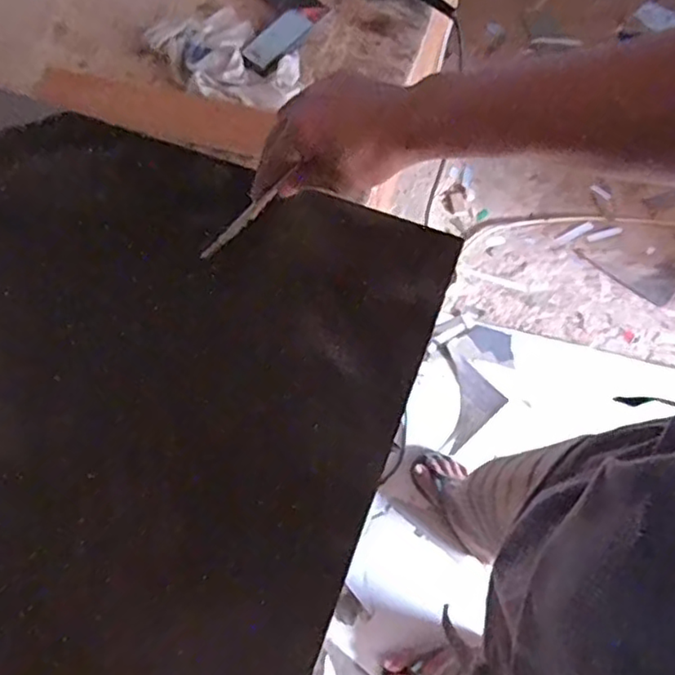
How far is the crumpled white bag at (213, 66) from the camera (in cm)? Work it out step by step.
Endpoints: (162, 21), (285, 103)
True size ≈ 16.4 cm
Size in the image = √((285 - 162)² + (103 - 21)²) = 148 px
Focal length ≈ 640 px
Distance = focal length × true size / size in the image = 640 × 16.4 / 148 = 70.9 cm
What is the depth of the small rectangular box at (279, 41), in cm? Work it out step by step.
Endpoints: (250, 69), (323, 7)
True size ≈ 10.9 cm
Size in the image = √((323 - 250)² + (69 - 7)²) = 96 px
Distance = focal length × true size / size in the image = 640 × 10.9 / 96 = 72.7 cm
